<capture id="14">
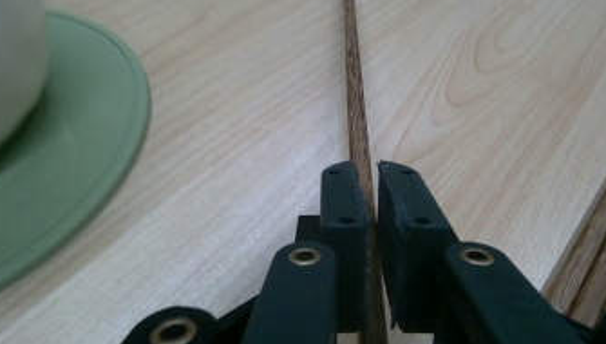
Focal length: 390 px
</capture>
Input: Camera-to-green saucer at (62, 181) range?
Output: 0.140 m.
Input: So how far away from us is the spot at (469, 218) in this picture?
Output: 0.137 m.
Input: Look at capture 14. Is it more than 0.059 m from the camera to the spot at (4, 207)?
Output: Yes.
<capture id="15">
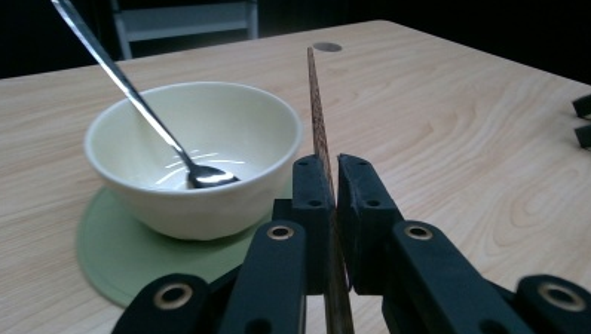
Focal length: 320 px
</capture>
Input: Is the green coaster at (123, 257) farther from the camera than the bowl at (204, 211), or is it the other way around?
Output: The green coaster.
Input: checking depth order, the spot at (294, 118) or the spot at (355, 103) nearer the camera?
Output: The spot at (294, 118).
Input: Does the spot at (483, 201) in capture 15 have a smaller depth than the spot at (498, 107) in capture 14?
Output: No.
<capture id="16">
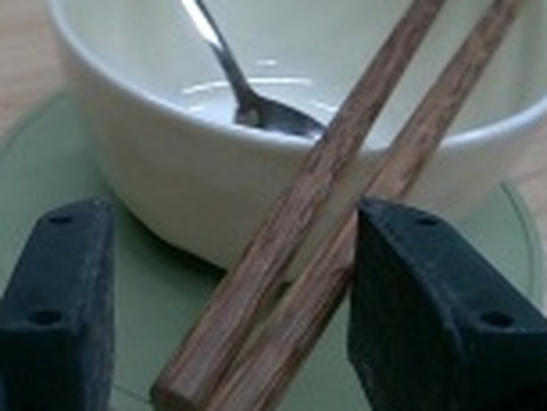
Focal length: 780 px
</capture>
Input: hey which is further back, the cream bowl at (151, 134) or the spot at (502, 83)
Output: The spot at (502, 83).
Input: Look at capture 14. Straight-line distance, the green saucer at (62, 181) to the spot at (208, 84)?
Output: 0.069 m.
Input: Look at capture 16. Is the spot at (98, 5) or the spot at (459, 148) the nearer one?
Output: The spot at (459, 148).
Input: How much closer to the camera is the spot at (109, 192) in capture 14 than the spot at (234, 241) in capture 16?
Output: 0.028 m.
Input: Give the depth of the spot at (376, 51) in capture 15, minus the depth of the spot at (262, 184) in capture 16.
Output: 0.394 m.
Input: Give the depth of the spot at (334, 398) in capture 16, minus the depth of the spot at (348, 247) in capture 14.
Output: 0.103 m.
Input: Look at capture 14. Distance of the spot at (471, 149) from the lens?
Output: 0.155 m.
